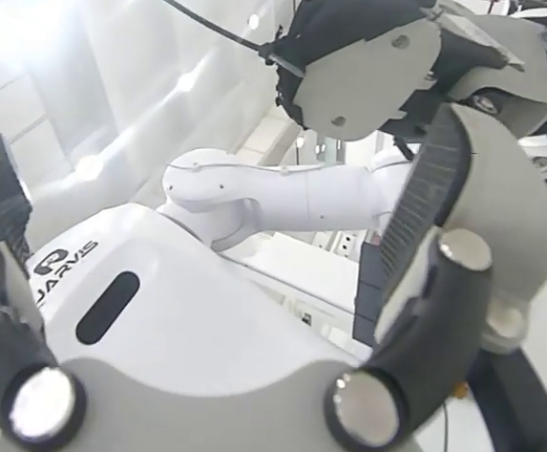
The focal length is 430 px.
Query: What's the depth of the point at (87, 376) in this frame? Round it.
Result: Around 7 cm
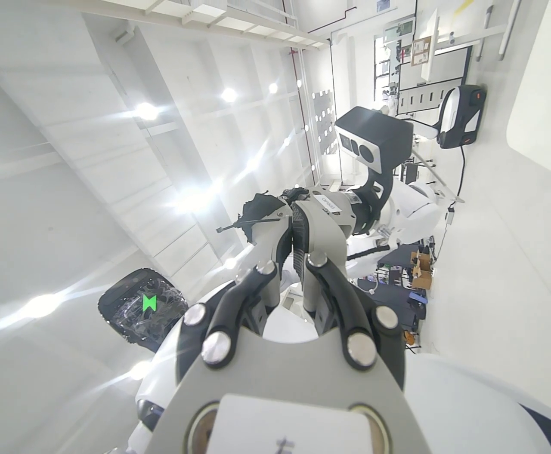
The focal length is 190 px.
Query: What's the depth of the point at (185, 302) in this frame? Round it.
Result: Around 57 cm
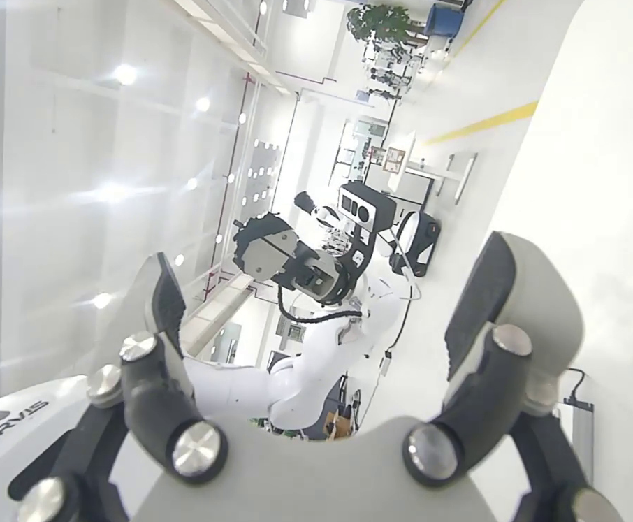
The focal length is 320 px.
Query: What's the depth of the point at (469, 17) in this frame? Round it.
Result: Around 371 cm
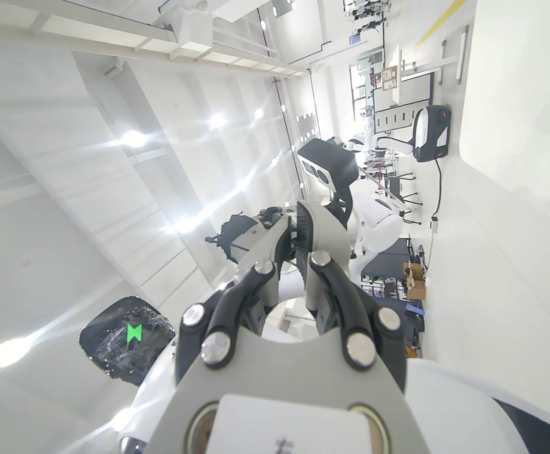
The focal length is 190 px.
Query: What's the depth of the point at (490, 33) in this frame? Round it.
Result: Around 34 cm
